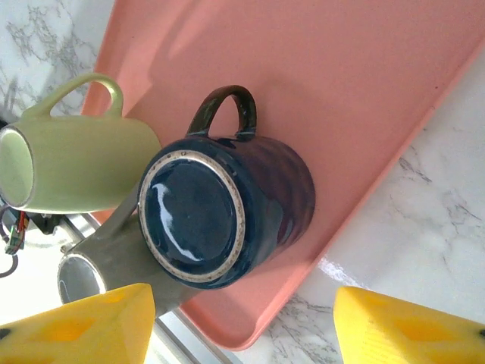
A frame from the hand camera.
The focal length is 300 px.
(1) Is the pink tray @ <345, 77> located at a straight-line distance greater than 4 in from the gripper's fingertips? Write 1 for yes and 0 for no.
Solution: 1
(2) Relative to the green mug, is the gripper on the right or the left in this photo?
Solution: right
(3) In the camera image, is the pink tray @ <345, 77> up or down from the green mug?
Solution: up
